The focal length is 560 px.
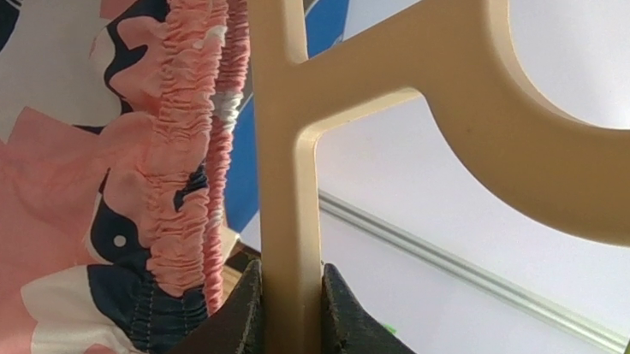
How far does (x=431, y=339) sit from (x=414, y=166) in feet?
1.10

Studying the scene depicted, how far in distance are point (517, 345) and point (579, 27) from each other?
64.3cm

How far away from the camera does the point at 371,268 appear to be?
1.10 metres

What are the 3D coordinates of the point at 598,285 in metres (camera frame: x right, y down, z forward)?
(0.500, 0.191, 0.983)

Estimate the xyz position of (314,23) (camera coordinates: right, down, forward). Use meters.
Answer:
(-0.001, -0.178, 0.653)

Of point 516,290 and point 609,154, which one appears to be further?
point 516,290

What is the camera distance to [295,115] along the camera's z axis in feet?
0.43

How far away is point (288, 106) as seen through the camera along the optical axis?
0.13 m

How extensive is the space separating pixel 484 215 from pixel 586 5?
17.47 inches

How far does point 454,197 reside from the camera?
974mm

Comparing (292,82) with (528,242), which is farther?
(528,242)

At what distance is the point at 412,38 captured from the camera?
114 mm

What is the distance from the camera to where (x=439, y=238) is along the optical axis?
110.0 cm

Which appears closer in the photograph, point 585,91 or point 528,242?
point 585,91

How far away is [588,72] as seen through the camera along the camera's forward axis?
2.204 feet

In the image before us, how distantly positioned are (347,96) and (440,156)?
0.81 meters

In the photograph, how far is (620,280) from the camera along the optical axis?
0.95 meters
